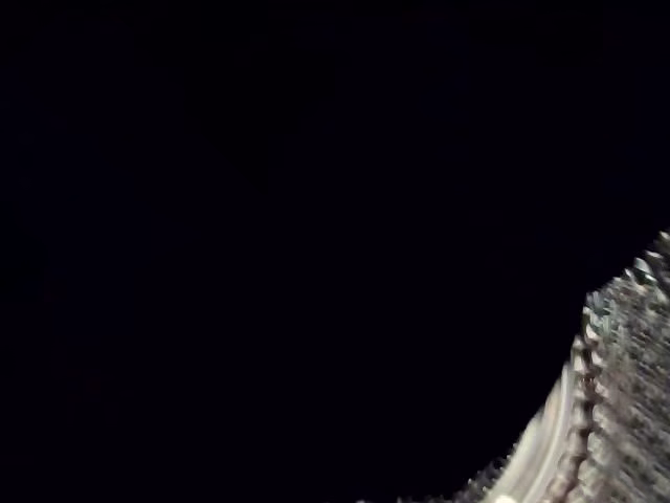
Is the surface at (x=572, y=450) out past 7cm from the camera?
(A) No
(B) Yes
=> B
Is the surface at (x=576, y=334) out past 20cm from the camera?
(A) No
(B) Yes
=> A
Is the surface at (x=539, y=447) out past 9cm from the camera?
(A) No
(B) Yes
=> B
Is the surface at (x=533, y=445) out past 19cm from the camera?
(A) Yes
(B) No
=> B
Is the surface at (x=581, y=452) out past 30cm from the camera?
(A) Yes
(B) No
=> B
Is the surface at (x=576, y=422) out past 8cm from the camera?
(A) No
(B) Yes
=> B
